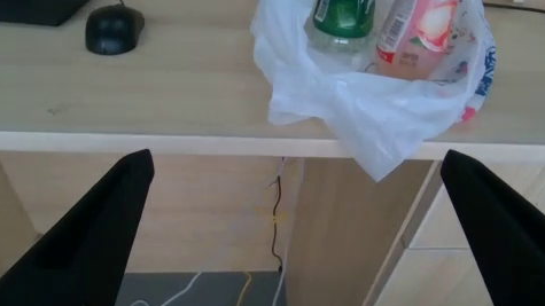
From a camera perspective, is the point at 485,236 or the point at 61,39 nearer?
the point at 485,236

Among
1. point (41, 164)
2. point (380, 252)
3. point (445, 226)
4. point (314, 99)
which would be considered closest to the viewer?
point (314, 99)

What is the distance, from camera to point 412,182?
1.263ft

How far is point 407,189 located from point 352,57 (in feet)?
0.496

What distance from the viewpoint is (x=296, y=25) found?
299 millimetres

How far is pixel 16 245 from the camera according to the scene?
914mm

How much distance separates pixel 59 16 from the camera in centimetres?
42.0

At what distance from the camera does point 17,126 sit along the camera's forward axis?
0.919 ft

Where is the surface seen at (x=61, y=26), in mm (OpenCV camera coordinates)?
(-230, -137, 418)

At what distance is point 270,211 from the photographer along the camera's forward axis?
39.65 inches

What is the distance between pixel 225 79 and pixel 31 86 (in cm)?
16.6

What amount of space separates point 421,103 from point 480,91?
11.2 centimetres

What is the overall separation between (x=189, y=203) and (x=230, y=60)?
2.116ft

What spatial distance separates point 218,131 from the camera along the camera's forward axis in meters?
0.295

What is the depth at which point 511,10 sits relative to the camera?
0.599 meters

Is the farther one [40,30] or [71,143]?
[40,30]

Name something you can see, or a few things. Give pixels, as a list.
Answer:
- shopping bag (376, 72)

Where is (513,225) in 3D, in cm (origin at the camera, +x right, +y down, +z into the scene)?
(6.1, 1.8, 9.3)
